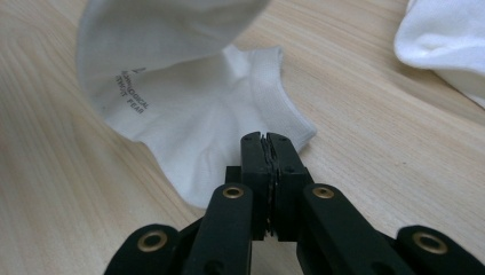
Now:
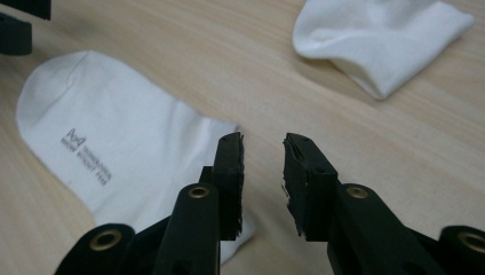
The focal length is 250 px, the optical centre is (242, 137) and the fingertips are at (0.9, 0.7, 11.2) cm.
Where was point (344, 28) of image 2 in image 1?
[461, 35]
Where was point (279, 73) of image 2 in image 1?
[372, 84]
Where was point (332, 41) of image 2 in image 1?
[444, 50]
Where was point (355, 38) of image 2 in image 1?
[476, 48]
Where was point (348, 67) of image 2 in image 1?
[466, 81]
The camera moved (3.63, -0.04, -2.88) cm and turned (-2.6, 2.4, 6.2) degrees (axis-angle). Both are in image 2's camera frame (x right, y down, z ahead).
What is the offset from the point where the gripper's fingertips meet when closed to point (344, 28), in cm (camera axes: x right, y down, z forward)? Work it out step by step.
Match in image 1: (461, 35)
Lens distortion: small
Corrected for the turn = (461, 35) rotated by (2.6, -2.4, -6.2) degrees = (435, 3)
Parallax in x = 435 - 344 = 91 px
Pixels from centre = 435 - 242 = 193 px
Depth = (focal length * move right - pixels from centre * move ahead) / parallax = (250 * 3.63 - 193 * (-2.88)) / 91 = (907.5 - (-555.84)) / 91 = 1463.34 / 91 = 16.1 cm
Right of the camera = (x - centre x) * depth / focal length = (344 - 242) * 16.1 / 250 = 6.6 cm
Down from the camera = (y - centre y) * depth / focal length = (28 - 137) * 16.1 / 250 = -7.0 cm
Offset = (right, down, depth) - fingertips = (6.6, -7.0, 16.1) - (0.9, 0.7, 11.2) = (5.7, -7.7, 4.9) cm
Between the fingers? no
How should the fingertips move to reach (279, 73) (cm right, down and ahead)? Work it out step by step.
Match in image 1: (372, 84)
Lens distortion: small
Corrected for the turn = (372, 84) rotated by (2.6, -2.4, -6.2) degrees = (353, 60)
Parallax in x = 353 - 279 = 74 px
Pixels from centre = 353 - 242 = 111 px
Depth = (focal length * move right - pixels from centre * move ahead) / parallax = (250 * 3.63 - 111 * (-2.88)) / 74 = (907.5 - (-319.68)) / 74 = 1227.18 / 74 = 16.6 cm
Right of the camera = (x - centre x) * depth / focal length = (279 - 242) * 16.6 / 250 = 2.5 cm
Down from the camera = (y - centre y) * depth / focal length = (73 - 137) * 16.6 / 250 = -4.2 cm
Offset = (right, down, depth) - fingertips = (2.5, -4.2, 16.6) - (0.9, 0.7, 11.2) = (1.6, -4.9, 5.4) cm
Between the fingers? no
